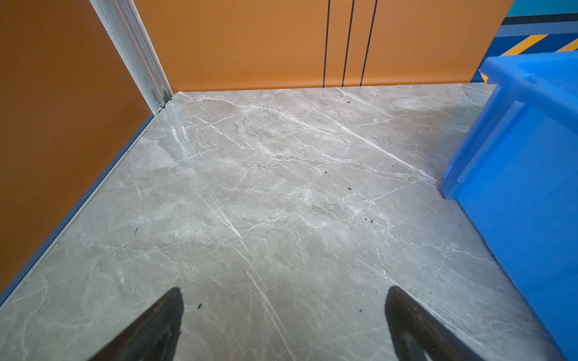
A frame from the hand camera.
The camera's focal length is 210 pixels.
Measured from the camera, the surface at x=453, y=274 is 16.6 centimetres away.
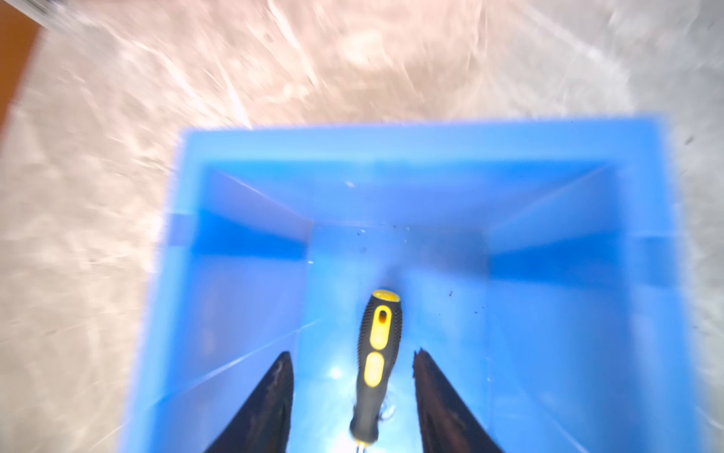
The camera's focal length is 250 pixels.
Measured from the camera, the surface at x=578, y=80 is 18.0 centimetres away.
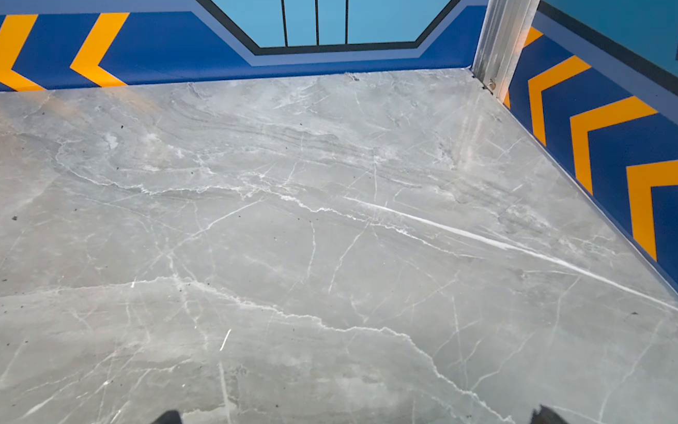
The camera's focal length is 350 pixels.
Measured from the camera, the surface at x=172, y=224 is 25.0 centimetres away.
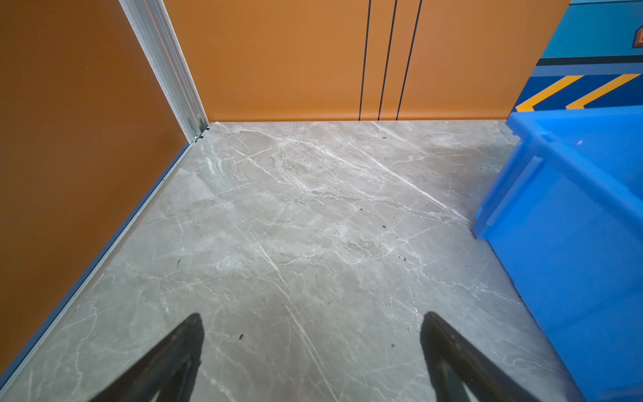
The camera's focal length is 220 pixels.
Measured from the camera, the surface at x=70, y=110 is 25.8 centimetres away.
